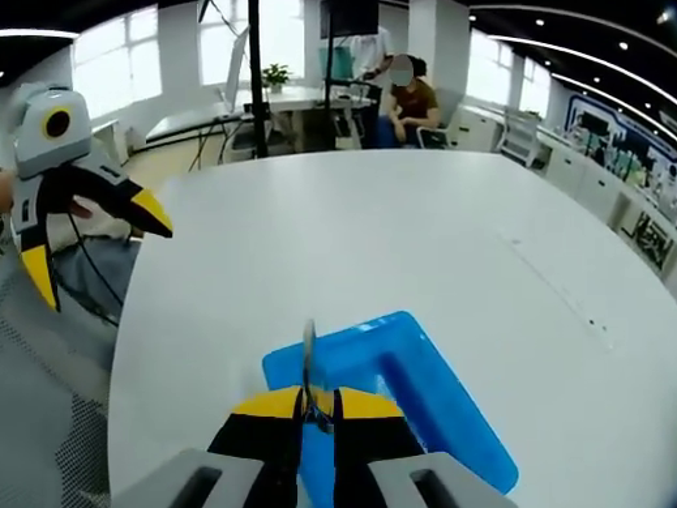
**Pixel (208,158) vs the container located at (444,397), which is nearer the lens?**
the container located at (444,397)

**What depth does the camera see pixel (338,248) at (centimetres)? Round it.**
37 cm

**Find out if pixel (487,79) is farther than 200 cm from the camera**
yes

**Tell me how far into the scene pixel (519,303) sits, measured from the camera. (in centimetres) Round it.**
30 cm

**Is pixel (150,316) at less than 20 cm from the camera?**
no

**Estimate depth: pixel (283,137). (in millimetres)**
2507 mm

